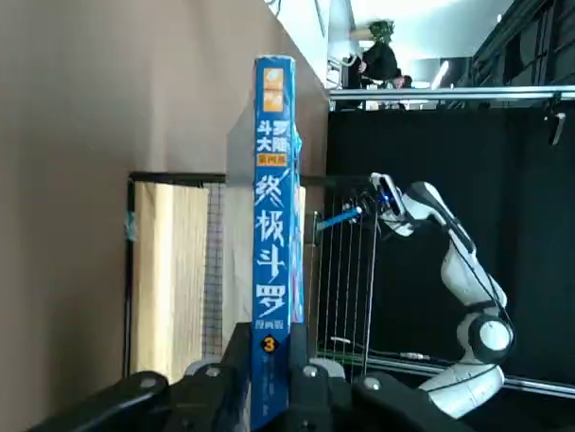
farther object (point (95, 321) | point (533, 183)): Point (533, 183).
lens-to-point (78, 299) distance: 1.1 ft.
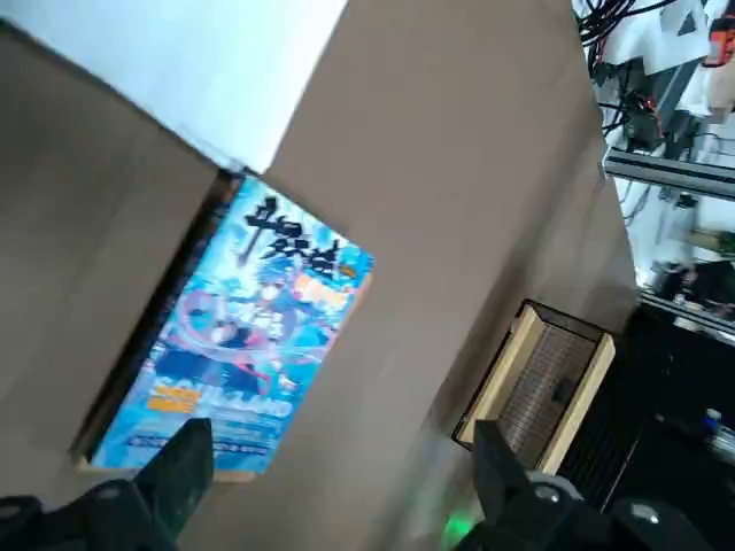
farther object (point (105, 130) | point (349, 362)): Point (349, 362).
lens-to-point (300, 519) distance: 1.8 ft.
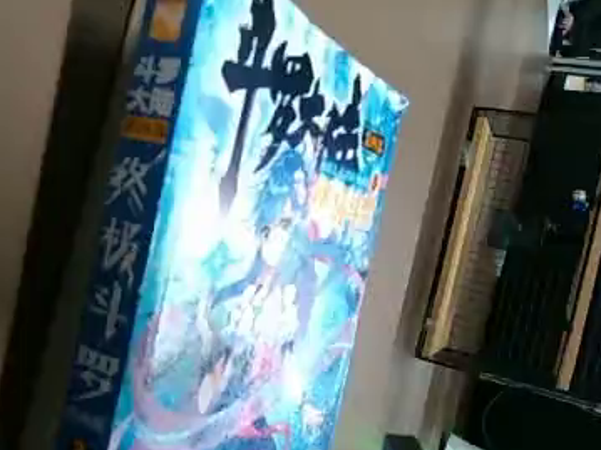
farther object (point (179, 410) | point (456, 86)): Point (456, 86).
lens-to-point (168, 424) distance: 0.5 ft.
